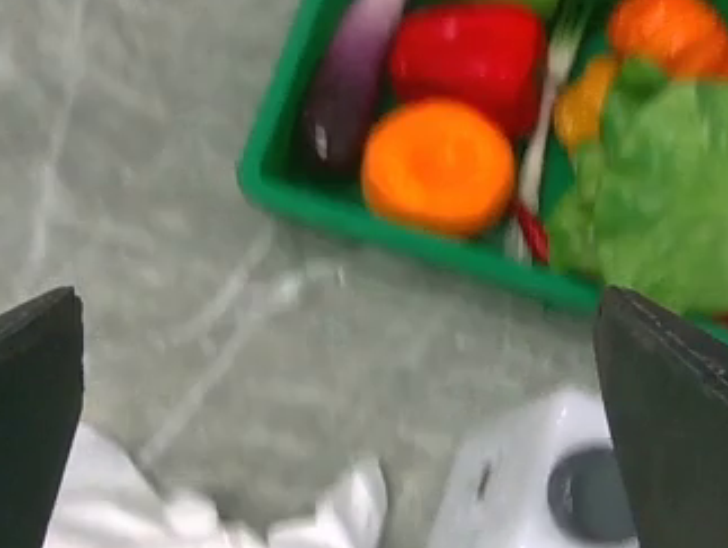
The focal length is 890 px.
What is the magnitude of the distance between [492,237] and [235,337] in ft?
0.515

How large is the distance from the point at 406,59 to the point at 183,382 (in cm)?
21.9

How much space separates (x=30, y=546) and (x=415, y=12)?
45.4cm

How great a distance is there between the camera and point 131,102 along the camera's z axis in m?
0.525

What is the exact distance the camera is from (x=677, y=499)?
0.113 metres

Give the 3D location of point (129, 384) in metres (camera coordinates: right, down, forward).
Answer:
(-0.125, 0.058, 0.481)

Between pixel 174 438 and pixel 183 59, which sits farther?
pixel 183 59

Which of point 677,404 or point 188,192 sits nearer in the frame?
point 677,404

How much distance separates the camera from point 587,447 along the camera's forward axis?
329 millimetres

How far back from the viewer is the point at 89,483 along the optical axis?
46.4 centimetres

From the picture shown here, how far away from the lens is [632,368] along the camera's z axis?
0.429 ft

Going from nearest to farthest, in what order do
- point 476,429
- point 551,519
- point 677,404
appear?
point 677,404 < point 551,519 < point 476,429

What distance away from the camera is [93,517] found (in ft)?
1.490

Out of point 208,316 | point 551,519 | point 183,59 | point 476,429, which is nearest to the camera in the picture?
point 551,519

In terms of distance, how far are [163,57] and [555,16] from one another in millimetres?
241

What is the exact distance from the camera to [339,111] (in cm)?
49.4

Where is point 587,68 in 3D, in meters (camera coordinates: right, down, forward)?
(0.140, -0.129, 0.546)

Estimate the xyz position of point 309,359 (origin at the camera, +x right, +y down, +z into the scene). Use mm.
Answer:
(-30, 47, 497)

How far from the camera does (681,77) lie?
0.497 metres

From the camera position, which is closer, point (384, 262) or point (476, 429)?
point (476, 429)

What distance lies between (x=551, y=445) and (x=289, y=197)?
0.190 meters

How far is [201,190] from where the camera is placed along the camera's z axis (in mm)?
516
